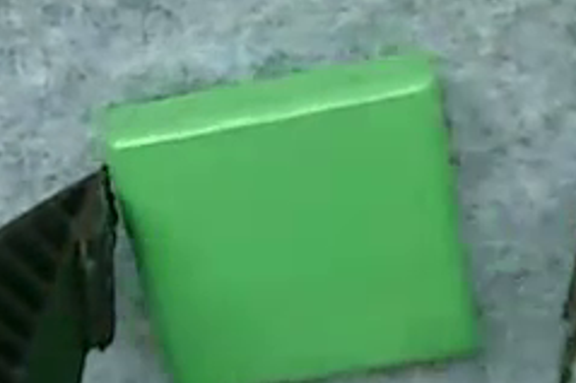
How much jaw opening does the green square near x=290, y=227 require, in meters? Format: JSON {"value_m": 0.034}
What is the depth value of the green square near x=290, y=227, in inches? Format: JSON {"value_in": 4.5}
